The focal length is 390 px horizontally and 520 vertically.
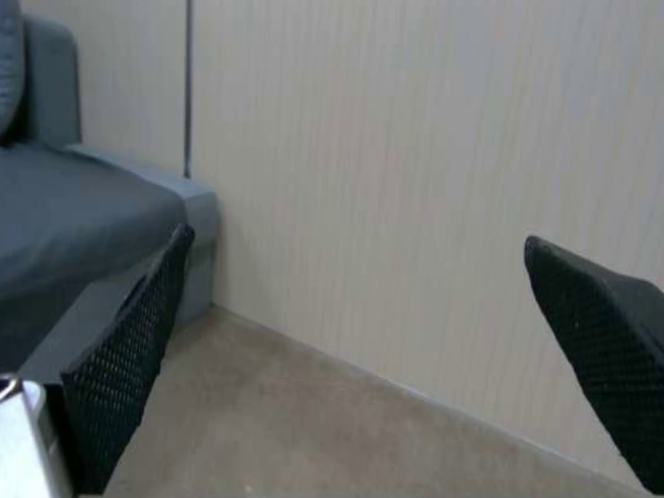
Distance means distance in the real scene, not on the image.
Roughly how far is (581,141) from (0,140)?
4.690 feet

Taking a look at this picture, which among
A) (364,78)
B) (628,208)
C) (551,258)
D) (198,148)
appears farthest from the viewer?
(198,148)

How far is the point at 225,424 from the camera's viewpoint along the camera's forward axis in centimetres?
82.6

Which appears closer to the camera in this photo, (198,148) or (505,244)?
(505,244)

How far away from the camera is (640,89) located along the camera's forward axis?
736mm

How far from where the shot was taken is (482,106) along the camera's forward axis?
0.841m

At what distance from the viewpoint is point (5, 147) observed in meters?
1.058

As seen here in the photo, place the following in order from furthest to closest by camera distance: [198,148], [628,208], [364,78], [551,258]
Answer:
[198,148] > [364,78] > [628,208] > [551,258]

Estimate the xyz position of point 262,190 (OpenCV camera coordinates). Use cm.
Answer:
(-18.9, -11.9, 106.9)

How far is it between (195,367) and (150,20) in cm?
74.5

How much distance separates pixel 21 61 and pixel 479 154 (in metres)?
1.211

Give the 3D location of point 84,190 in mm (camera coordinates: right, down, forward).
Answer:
(-557, -98, 880)

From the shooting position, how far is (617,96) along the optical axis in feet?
2.462

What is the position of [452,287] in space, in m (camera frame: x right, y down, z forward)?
(0.284, 0.069, 0.923)

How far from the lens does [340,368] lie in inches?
41.25

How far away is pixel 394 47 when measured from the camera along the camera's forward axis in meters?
0.889

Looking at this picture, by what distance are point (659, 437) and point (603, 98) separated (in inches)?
33.80

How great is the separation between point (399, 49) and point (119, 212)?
659 mm

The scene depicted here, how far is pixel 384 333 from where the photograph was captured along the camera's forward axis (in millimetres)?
1004

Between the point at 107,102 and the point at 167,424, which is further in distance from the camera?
the point at 107,102

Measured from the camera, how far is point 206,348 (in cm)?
103.1

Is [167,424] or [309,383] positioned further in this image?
[309,383]

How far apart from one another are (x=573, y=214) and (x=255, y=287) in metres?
0.799
